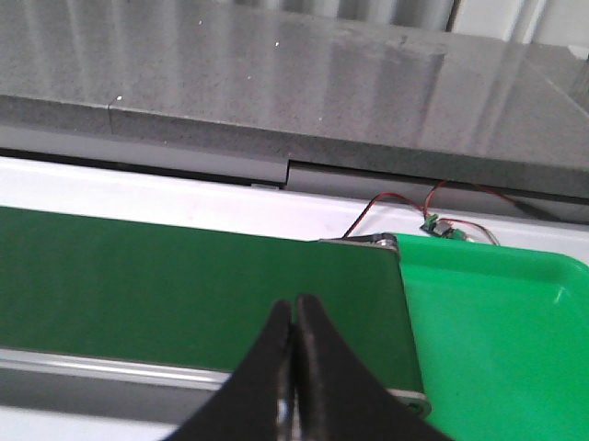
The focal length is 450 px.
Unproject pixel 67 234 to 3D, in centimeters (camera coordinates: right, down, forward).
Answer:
(-19.5, 2.2, 39.8)

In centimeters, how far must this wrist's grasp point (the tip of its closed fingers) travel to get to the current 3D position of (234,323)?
23.5

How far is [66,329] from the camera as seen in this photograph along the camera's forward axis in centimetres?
32.3

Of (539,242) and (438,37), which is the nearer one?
(539,242)

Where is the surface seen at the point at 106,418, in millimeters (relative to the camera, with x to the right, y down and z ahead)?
(-139, 157, 343)

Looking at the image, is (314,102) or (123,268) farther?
(314,102)

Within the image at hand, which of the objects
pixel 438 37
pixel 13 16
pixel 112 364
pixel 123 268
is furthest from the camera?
pixel 438 37

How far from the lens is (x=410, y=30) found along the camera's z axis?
1024 mm

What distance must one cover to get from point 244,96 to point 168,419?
0.42 meters

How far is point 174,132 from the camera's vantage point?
0.56 metres

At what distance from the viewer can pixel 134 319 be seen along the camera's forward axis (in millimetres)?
334

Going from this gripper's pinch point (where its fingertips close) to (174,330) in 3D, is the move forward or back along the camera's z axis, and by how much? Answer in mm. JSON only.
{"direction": "forward", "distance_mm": 214}

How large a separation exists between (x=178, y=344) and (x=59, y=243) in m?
0.15

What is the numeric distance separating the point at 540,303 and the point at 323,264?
251 mm

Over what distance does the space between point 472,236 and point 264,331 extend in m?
0.52

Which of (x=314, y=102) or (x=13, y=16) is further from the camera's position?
(x=13, y=16)

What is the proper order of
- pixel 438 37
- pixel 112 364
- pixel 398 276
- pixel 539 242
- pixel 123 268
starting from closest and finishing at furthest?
pixel 112 364
pixel 123 268
pixel 398 276
pixel 539 242
pixel 438 37

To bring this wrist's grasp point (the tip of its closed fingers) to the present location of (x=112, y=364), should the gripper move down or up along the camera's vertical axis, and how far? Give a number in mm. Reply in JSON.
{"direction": "down", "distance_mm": 72}

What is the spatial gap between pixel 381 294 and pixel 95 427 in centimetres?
24.0

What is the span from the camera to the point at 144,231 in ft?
1.35

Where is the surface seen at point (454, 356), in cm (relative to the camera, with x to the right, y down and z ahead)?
(14.7, 13.2, 41.2)

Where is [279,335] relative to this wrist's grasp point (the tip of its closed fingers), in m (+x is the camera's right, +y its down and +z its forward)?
(-0.005, -0.007, -0.025)

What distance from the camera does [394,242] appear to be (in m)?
0.43

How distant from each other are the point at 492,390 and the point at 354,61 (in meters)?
0.60

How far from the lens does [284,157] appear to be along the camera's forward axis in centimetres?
56.8

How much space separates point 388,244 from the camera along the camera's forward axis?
0.43m

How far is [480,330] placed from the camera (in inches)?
17.38
